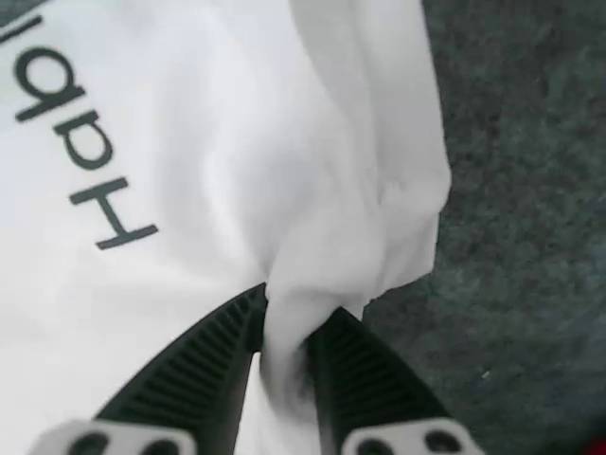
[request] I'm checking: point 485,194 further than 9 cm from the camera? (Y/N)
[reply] Y.
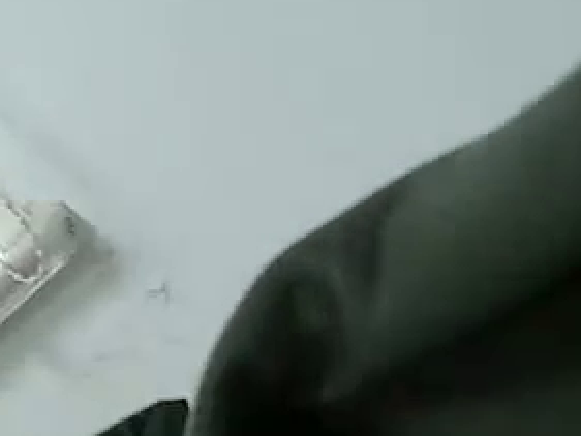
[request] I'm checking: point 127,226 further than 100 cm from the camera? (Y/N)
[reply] N.
